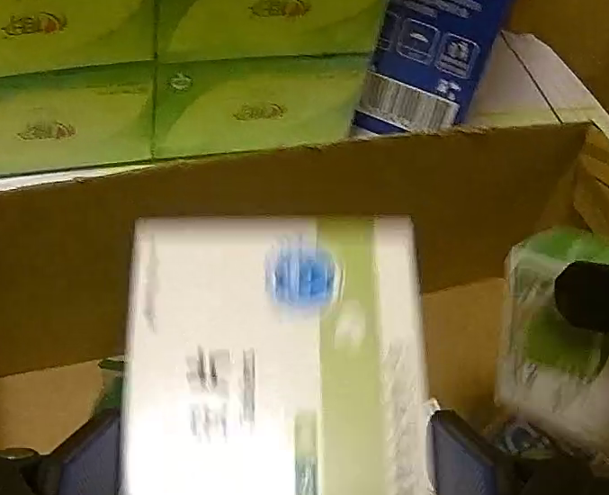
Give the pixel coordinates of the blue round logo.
x=304, y=274
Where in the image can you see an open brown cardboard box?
x=222, y=192
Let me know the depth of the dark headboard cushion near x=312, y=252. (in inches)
No dark headboard cushion in view
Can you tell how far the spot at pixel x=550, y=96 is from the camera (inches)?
21.5 inches
